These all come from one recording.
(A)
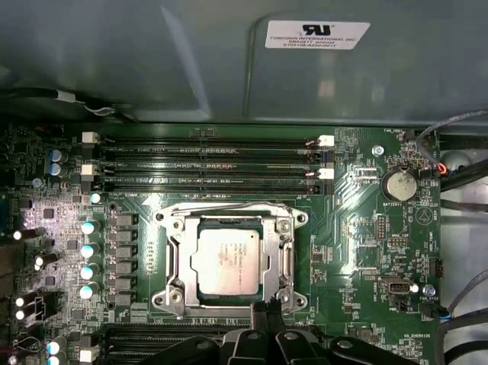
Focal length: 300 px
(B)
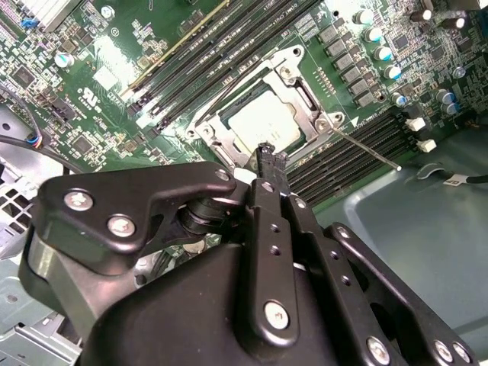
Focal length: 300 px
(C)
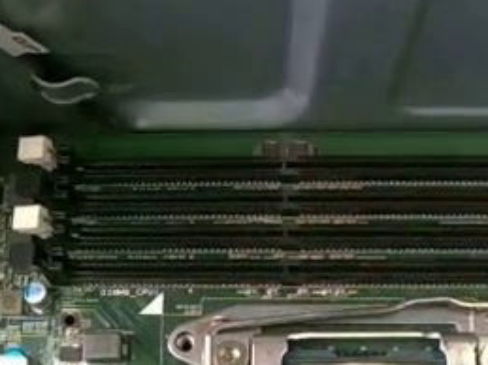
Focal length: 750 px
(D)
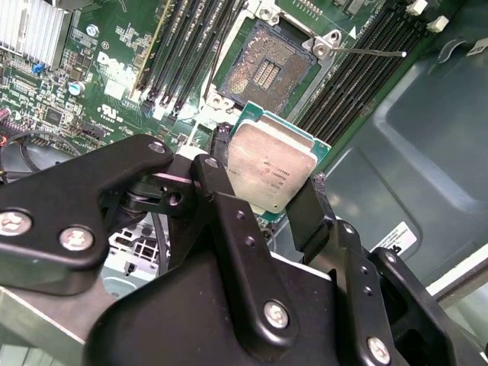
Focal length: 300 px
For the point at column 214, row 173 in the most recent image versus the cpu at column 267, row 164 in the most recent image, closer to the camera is the point at column 214, row 173 in the most recent image.
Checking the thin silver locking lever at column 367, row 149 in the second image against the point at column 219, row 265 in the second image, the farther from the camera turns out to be the thin silver locking lever at column 367, row 149 in the second image.
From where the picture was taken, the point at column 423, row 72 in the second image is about 20.5 centimeters away.
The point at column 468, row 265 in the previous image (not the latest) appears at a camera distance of 20.3 centimeters.
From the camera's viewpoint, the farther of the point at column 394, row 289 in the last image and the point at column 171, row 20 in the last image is the point at column 171, row 20 in the last image.
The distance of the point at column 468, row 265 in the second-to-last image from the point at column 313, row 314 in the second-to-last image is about 4.5 centimeters.
